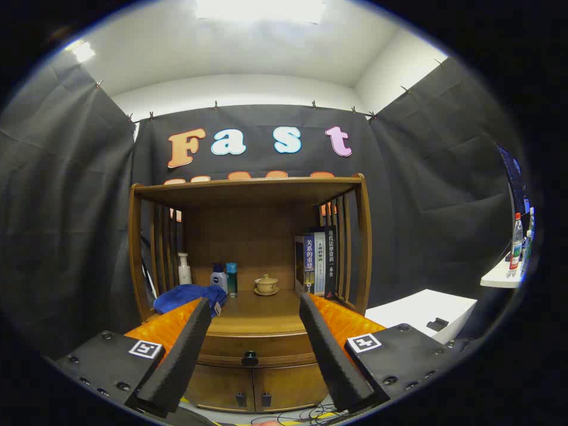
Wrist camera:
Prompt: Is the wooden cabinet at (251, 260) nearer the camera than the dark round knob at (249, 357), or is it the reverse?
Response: The dark round knob

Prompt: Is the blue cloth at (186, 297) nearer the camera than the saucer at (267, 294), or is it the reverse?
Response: The blue cloth

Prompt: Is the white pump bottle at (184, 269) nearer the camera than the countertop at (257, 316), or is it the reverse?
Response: The countertop

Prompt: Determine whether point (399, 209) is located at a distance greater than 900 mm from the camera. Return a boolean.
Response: True

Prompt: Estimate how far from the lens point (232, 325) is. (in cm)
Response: 41.3 cm

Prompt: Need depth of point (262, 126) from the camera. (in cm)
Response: 134.1 cm

